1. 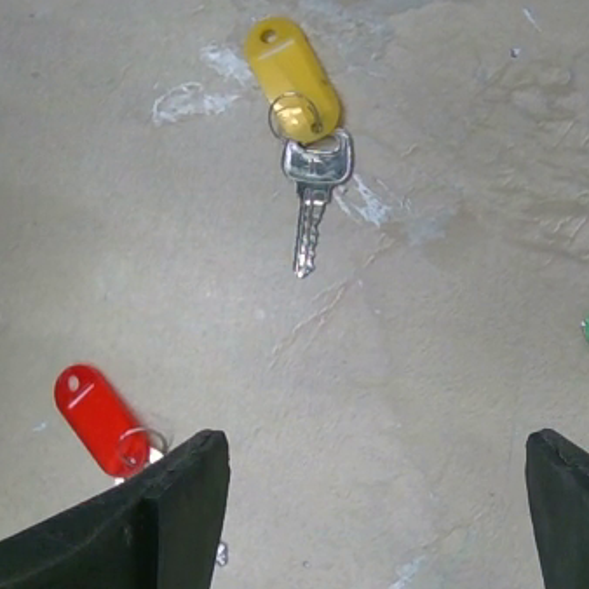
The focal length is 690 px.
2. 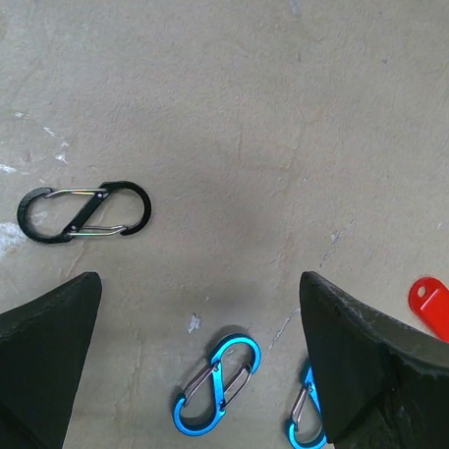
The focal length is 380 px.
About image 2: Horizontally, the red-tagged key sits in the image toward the right.
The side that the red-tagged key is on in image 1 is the left.
